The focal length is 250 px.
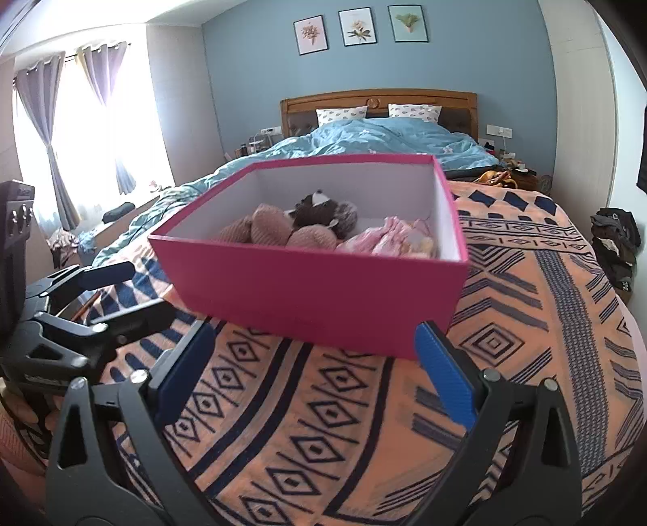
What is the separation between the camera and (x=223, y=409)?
17.0cm

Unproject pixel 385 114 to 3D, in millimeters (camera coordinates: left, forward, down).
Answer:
(-596, 1757, -1145)

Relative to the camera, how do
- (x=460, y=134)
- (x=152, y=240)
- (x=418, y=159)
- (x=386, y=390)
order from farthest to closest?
1. (x=460, y=134)
2. (x=418, y=159)
3. (x=152, y=240)
4. (x=386, y=390)

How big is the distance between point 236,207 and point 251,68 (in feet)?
8.37

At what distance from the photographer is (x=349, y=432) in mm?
145

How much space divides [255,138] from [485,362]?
107.72 inches

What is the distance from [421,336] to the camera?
0.341ft

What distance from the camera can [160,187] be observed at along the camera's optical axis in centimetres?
216.2

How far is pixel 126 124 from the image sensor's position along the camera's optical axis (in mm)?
1643

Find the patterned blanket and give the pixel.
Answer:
[525, 323]

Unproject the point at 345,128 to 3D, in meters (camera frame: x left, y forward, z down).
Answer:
(-0.231, 1.605, -0.894)

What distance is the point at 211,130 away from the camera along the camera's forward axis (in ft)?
8.16

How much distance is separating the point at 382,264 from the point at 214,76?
10.362 ft

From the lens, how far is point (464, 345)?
181mm

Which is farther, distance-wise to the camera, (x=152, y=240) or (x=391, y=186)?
(x=391, y=186)

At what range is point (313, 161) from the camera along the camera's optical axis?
0.36m

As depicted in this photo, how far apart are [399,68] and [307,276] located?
2.20 m

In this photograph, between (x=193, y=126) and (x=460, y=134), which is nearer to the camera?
(x=460, y=134)
